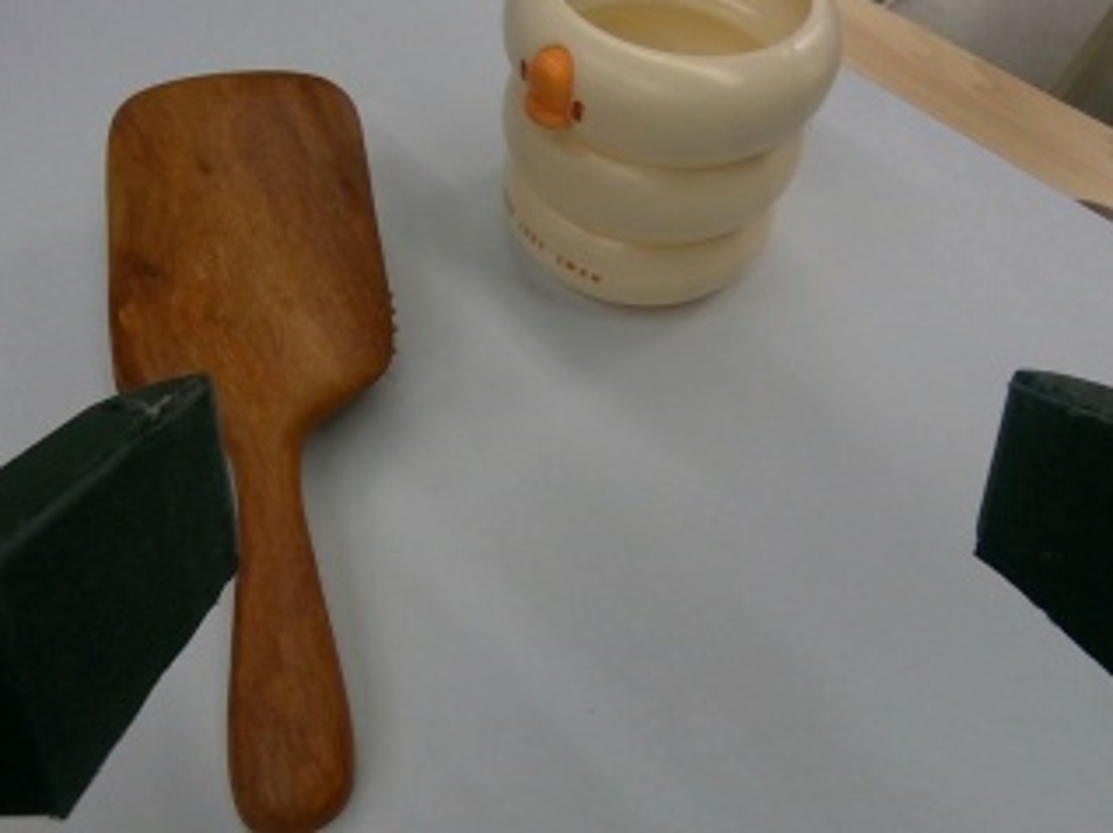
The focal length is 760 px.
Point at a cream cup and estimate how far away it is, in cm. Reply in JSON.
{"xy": [684, 78], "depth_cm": 20.4}
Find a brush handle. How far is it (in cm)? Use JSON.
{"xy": [288, 691], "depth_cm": 18.7}
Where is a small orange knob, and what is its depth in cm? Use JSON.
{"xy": [551, 106], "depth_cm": 21.7}
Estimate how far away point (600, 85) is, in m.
0.21
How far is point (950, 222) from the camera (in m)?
0.32
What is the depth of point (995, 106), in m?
0.40
